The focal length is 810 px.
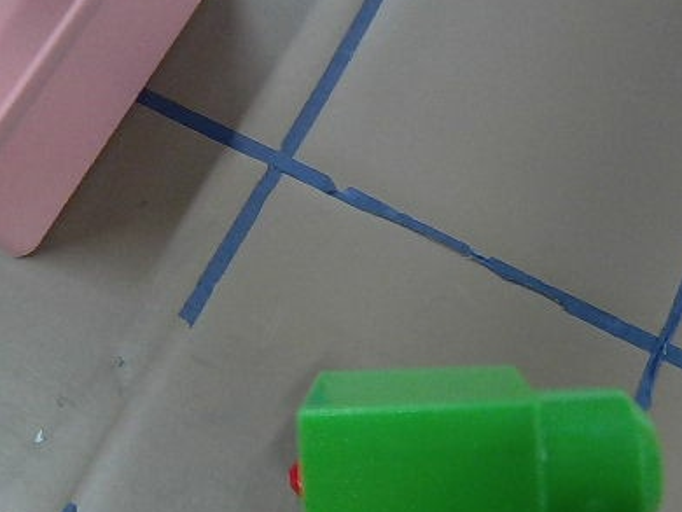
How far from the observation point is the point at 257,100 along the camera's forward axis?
483 millimetres

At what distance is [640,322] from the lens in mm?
426

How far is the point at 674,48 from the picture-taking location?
1.525 feet

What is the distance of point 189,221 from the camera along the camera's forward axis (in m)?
0.469

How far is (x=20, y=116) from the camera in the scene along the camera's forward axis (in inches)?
15.62

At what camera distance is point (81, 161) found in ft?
1.544

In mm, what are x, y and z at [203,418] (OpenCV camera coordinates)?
(-73, 87, 439)

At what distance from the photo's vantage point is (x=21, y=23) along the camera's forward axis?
0.511m

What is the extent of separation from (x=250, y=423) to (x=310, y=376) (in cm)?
4.0

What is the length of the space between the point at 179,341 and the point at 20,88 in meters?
0.150

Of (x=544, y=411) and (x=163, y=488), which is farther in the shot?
(x=163, y=488)

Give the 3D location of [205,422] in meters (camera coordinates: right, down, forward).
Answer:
(-0.072, 0.089, 0.438)

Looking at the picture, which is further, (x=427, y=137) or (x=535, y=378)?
(x=427, y=137)

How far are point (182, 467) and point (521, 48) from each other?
1.001 feet

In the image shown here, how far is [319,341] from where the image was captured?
0.443 meters

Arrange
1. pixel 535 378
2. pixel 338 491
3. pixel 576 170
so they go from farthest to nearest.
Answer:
1. pixel 576 170
2. pixel 535 378
3. pixel 338 491

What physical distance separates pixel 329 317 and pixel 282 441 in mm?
71

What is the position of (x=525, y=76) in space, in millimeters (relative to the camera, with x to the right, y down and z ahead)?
(108, -106, 470)

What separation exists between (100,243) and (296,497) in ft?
0.588

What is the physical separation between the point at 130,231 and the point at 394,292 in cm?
15.3

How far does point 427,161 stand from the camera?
0.463 m

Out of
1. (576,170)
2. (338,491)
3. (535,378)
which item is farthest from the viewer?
(576,170)

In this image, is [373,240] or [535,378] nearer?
[535,378]
